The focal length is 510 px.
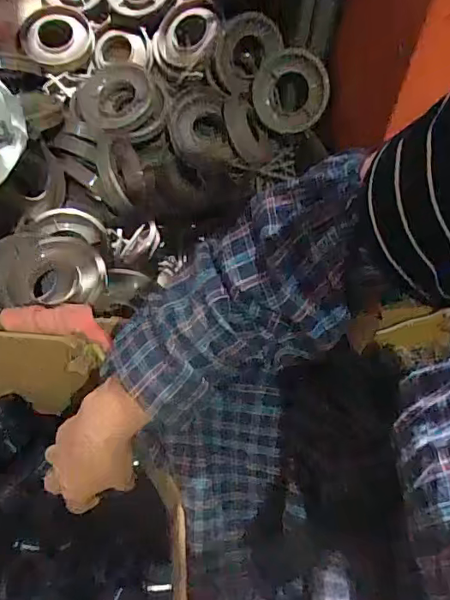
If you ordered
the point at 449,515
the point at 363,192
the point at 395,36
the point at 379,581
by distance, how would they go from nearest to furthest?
the point at 449,515, the point at 363,192, the point at 379,581, the point at 395,36

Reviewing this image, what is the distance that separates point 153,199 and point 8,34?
0.522 m

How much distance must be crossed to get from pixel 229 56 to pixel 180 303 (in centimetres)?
69.4

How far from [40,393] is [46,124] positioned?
0.394m

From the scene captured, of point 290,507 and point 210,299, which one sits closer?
point 210,299

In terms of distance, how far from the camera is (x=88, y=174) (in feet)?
2.721

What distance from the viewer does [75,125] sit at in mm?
807

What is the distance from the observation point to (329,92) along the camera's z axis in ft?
2.940

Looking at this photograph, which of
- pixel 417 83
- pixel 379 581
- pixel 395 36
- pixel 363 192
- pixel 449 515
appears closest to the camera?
pixel 449 515

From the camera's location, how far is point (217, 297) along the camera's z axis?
1.214 ft

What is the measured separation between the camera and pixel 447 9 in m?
0.560

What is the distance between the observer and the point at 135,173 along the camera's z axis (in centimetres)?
88.2

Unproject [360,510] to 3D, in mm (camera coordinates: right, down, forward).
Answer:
(108, 168, 401)

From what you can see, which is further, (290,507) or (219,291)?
(290,507)

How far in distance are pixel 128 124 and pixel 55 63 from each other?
21.9 centimetres

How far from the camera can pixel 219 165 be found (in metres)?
0.888

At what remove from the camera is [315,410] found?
0.427 meters

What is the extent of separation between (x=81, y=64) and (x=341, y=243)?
2.710 ft

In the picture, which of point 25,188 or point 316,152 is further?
point 316,152

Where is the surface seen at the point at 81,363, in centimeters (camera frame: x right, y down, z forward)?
(-16.4, 7.2, 57.1)

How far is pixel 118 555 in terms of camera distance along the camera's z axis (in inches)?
20.49

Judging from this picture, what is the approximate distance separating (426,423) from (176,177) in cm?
73.1

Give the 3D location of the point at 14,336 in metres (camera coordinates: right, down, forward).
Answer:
(-0.231, 0.040, 0.549)
